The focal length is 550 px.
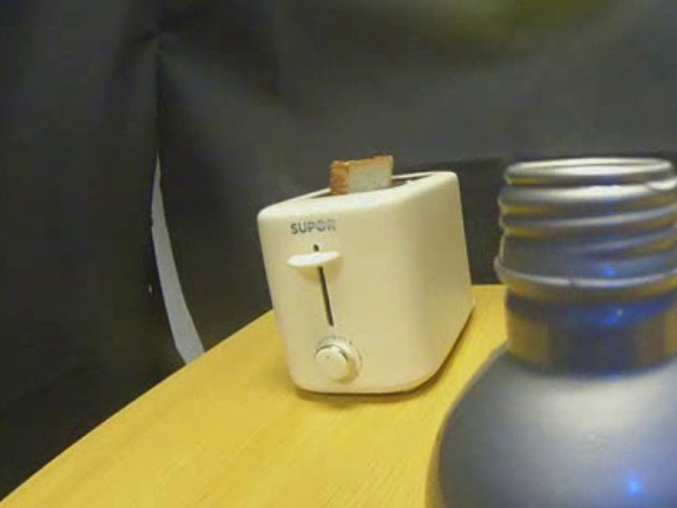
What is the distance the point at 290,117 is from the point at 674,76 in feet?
1.724

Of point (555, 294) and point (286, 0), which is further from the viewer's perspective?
point (286, 0)

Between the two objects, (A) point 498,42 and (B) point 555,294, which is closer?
(B) point 555,294

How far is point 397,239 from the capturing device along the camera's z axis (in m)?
0.362

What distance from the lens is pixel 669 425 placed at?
68 mm

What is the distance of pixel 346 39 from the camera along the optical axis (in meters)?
0.734

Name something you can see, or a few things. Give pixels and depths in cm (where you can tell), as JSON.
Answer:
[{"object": "light wooden table", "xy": [201, 492], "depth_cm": 31.3}, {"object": "uncapped bottle", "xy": [597, 492], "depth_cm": 6.6}, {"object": "black cloth wall", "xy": [0, 174]}, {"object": "toaster", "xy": [363, 283], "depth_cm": 36.7}]

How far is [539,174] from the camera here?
0.263ft

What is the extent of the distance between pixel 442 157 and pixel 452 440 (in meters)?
0.652

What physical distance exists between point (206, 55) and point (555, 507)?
0.900 m

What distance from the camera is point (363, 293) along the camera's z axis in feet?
1.208

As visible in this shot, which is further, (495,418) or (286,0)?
(286,0)

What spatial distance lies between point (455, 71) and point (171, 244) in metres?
0.546

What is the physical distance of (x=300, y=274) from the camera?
376mm

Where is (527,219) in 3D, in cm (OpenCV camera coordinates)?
(2.8, -0.6, 8.0)

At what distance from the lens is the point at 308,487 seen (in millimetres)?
292

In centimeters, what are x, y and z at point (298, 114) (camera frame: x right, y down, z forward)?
(-7.2, -22.7, 78.0)

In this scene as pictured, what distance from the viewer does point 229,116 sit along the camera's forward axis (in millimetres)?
824
